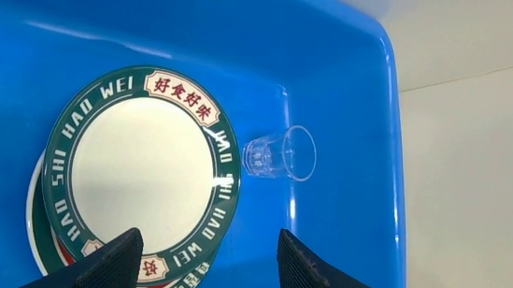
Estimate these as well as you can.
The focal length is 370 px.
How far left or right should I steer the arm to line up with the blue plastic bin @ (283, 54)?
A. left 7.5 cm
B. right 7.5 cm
B
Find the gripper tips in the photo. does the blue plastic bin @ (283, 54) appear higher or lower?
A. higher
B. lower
A
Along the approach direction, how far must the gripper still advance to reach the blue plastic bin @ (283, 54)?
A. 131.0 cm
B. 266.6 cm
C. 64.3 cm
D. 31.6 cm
D
